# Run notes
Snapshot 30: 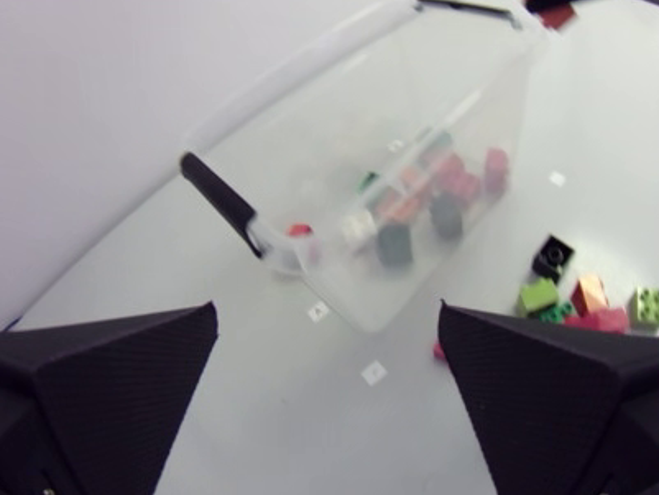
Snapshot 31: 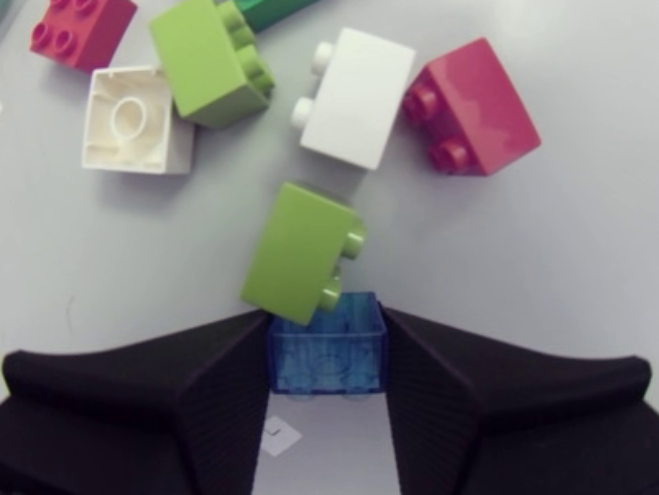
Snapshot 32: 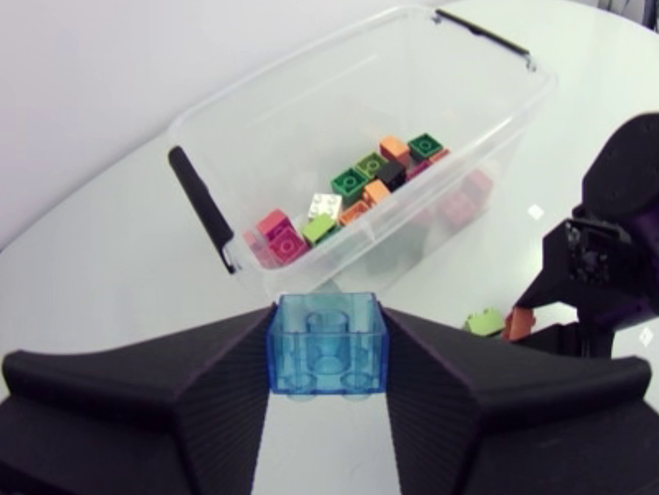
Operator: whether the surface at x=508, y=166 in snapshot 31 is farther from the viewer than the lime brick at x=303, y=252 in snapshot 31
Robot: yes
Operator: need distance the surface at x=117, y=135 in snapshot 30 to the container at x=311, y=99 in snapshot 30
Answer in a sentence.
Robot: The distance is about 35.3 centimeters.
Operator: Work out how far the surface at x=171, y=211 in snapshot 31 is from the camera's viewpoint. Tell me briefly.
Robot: Looks like 12.0 centimeters.
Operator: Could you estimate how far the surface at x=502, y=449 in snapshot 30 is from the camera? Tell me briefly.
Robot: Depth: 7.0 centimeters.
